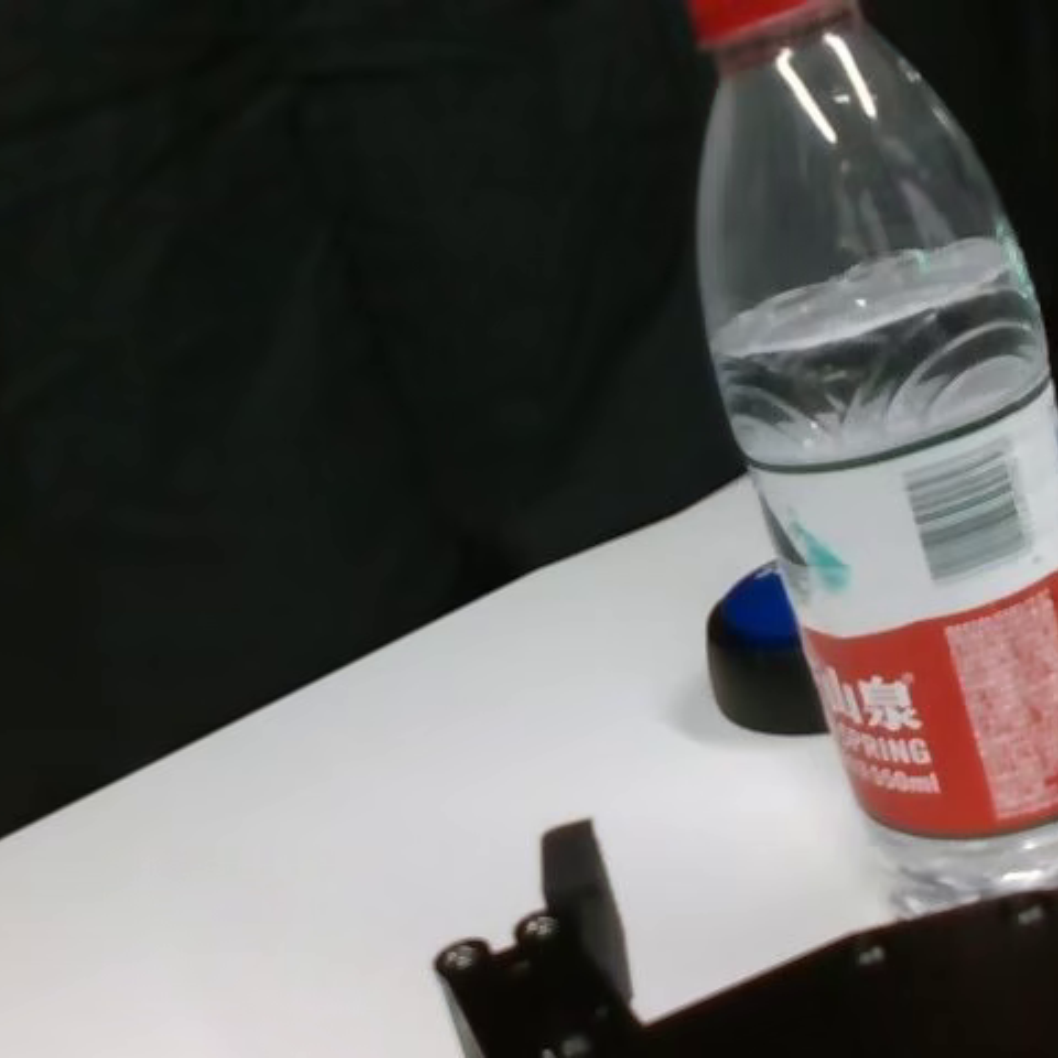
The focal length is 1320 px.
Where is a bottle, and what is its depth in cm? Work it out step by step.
Location: (873, 325)
Opposite edges: (753, 470), (1055, 410)
Size in the image = √((1055 − 753)² + (470 − 410)²) = 308 px
Real size ≈ 6.0 cm
Depth = focal length × real size ÷ size in the image = 1320 × 6.0 ÷ 308 = 25.7 cm
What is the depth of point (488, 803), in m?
0.46
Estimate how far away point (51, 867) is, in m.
0.54
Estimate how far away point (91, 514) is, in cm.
55.7
